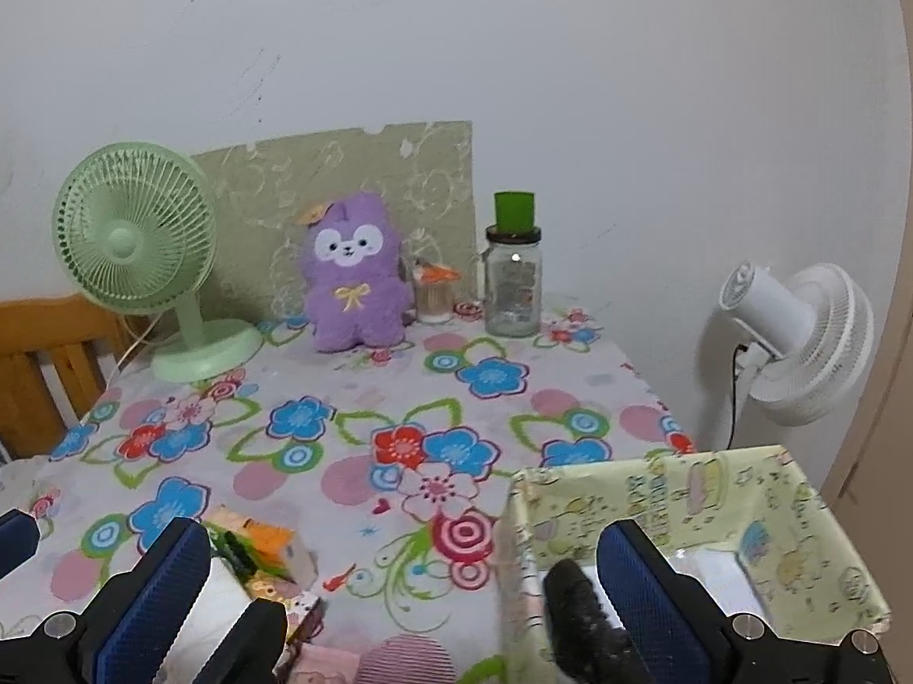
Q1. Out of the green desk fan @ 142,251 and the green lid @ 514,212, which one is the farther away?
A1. The green lid.

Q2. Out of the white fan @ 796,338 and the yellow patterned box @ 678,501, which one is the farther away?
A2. The white fan.

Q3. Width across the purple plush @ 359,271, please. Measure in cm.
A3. 12.8cm.

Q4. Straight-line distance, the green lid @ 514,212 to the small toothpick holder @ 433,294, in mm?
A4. 168mm.

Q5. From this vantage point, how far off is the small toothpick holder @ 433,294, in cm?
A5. 66.4cm.

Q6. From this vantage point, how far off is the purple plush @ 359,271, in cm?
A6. 61.0cm.

